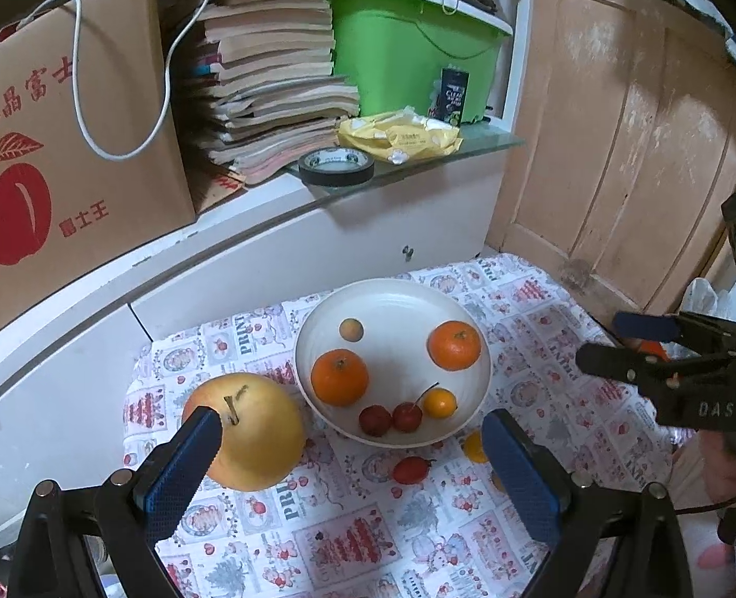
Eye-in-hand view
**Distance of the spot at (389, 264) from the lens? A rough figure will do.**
24 in

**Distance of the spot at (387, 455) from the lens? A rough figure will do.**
10 in

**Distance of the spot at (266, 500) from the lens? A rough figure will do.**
8 in

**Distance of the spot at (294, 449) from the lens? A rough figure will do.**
8 in

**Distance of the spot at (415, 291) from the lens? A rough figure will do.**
14 in

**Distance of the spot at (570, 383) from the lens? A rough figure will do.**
12 in

